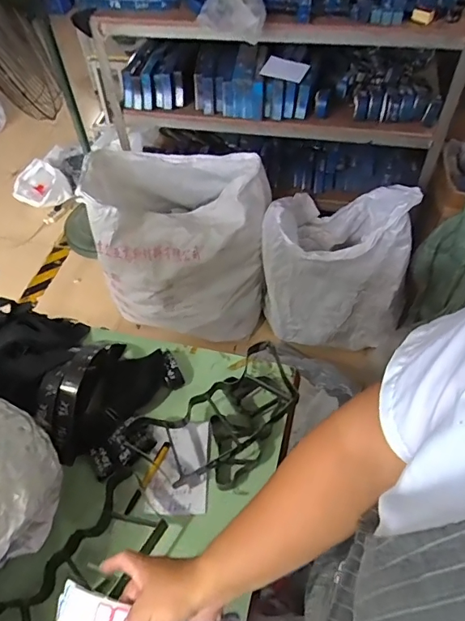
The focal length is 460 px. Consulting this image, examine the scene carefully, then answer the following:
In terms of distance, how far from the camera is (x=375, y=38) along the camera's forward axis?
4.179 ft

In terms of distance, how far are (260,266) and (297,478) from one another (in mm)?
1281

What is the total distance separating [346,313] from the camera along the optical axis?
174.2cm

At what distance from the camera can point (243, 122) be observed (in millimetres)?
1459

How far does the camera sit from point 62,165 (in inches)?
84.32

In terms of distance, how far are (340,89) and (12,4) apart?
1.066 metres

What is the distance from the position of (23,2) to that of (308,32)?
0.821 m

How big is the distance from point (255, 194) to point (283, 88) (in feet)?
1.031

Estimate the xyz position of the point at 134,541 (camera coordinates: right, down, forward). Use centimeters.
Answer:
(-15.1, 35.5, 69.9)

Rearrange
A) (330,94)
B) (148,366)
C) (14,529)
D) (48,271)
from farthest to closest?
(48,271), (330,94), (148,366), (14,529)

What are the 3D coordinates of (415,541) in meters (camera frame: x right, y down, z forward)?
(0.092, 0.116, 0.229)

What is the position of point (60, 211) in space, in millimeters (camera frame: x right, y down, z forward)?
(-860, -496, 2274)

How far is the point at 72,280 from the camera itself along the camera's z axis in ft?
6.648

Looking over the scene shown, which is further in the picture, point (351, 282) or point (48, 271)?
point (48, 271)

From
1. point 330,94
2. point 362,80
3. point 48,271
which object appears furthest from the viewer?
point 48,271

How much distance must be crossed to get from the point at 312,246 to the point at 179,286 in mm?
503

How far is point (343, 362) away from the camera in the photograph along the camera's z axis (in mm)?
1744

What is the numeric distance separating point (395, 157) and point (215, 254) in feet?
2.398

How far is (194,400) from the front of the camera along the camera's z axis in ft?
2.669

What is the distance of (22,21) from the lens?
1370mm

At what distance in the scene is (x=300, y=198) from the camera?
162.4 cm

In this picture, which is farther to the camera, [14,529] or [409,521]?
[14,529]

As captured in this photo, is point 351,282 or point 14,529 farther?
point 351,282
